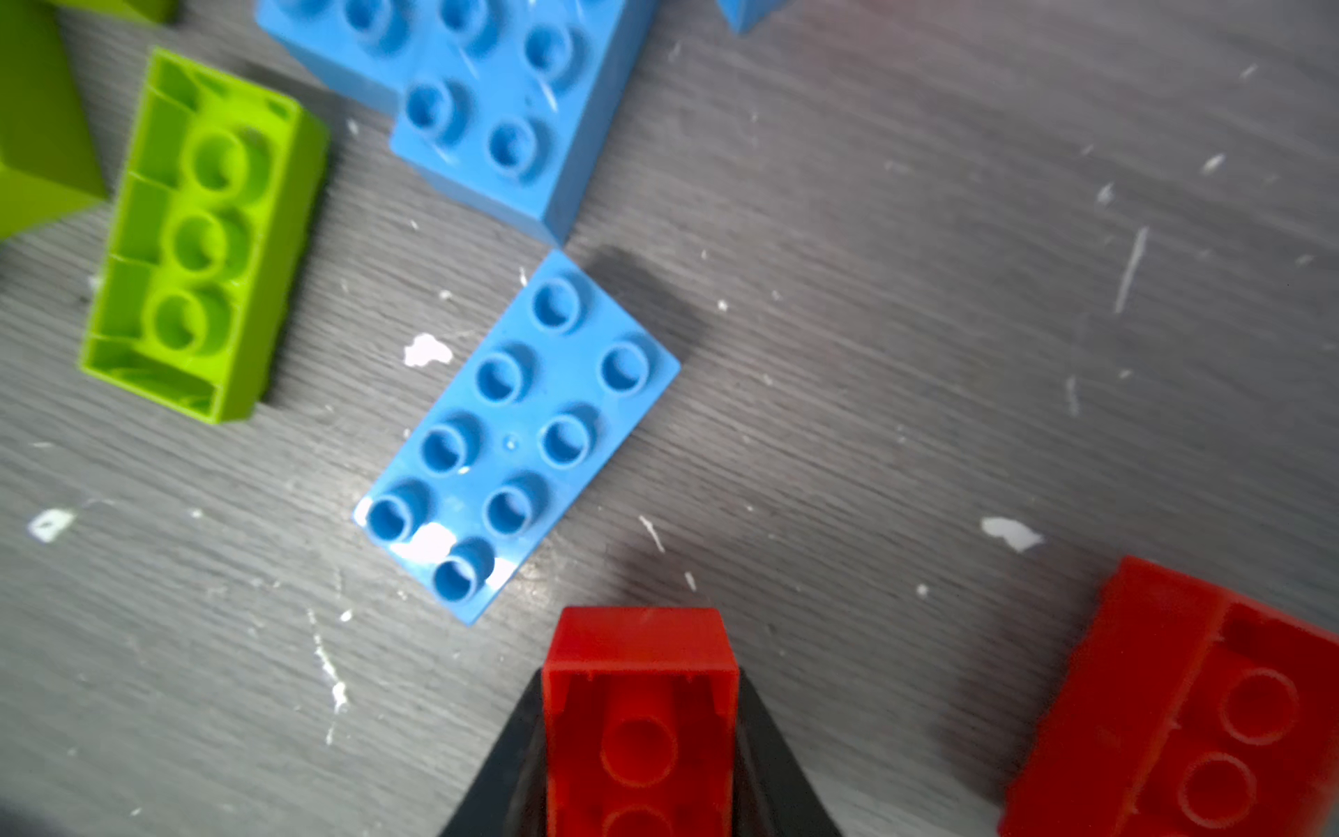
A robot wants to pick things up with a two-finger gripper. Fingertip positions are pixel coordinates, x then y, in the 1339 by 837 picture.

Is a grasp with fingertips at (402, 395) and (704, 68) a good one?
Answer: No

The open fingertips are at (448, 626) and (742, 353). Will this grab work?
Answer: Yes

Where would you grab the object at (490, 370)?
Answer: [[437, 347], [626, 522]]

